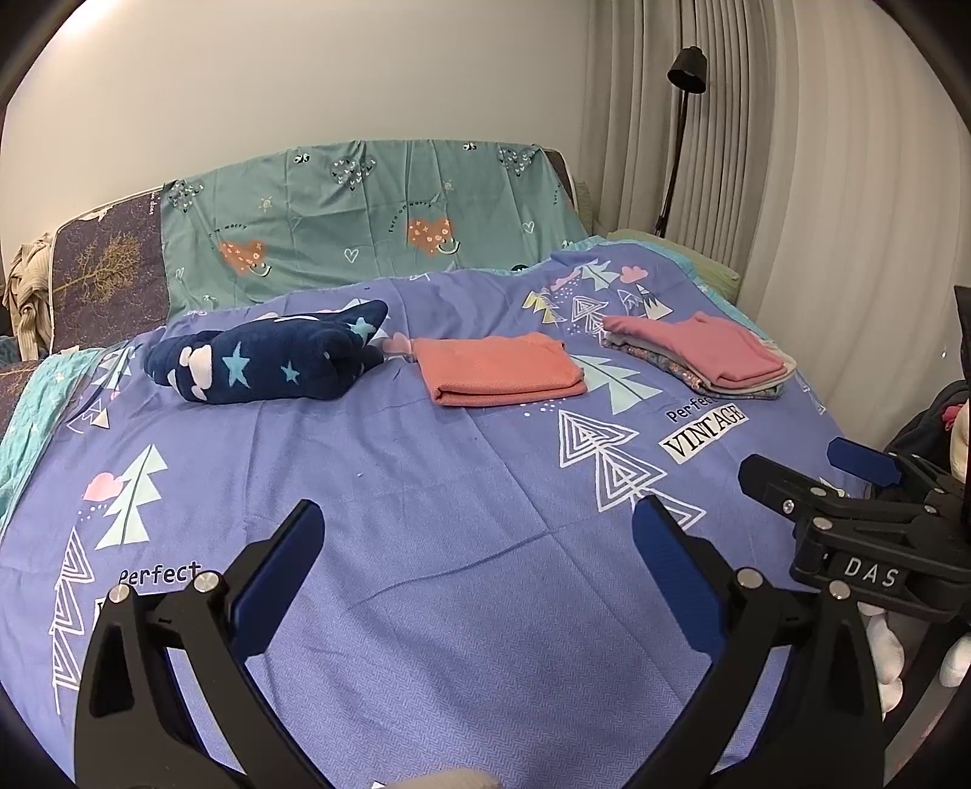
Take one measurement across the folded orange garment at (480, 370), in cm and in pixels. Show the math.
Physical size ≈ 19.0 cm
Endpoints: (422, 373), (577, 366)
Size in pixels = √((577 − 422)² + (373 − 366)²) = 155 px
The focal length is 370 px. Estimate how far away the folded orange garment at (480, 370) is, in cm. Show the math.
Depth = focal length × physical size ÷ size in pixels = 370 × 19.0 ÷ 155 = 45.4 cm
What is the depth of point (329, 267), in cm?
98.3
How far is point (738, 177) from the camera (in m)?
0.809
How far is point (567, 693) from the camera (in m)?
0.177
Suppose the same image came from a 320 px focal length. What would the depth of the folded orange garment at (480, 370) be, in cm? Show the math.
Depth = focal length × physical size ÷ size in pixels = 320 × 19.0 ÷ 155 = 39.2 cm
